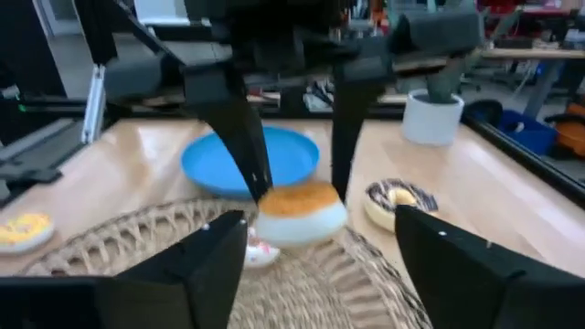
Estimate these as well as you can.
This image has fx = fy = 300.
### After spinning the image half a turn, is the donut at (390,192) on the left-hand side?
yes

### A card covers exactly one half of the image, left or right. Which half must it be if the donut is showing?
left

